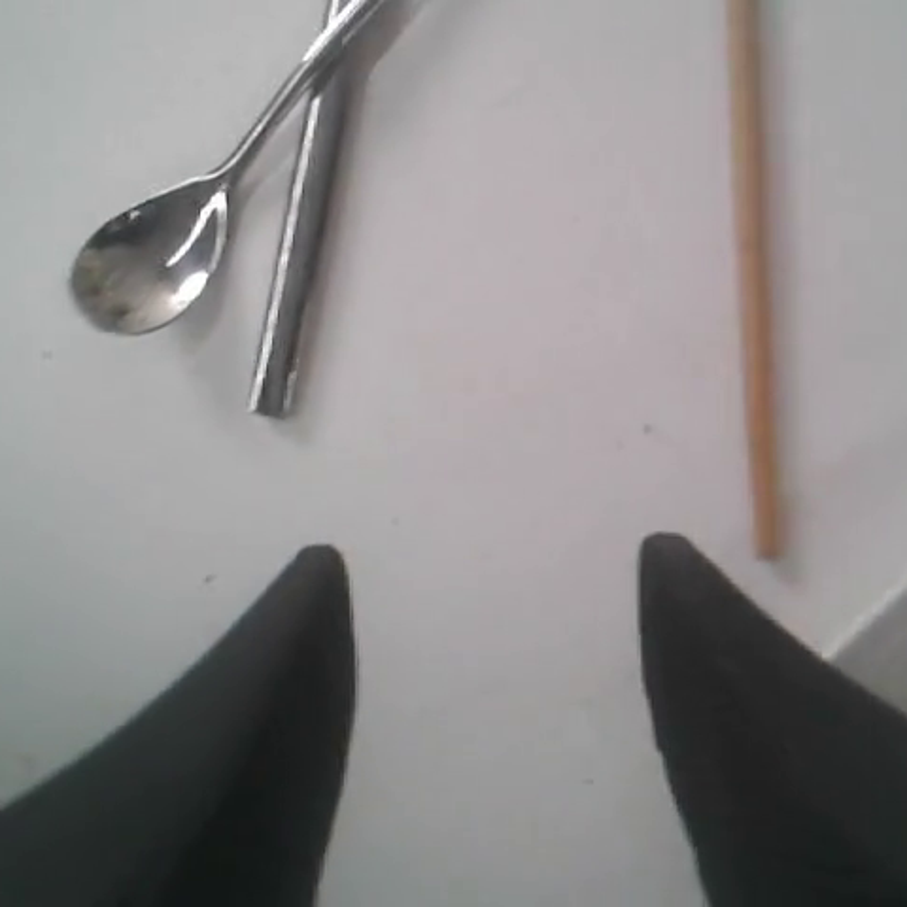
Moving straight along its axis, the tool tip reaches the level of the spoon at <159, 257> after 14.5 centimetres.
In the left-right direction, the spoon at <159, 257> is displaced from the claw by 8.1 centimetres to the left.
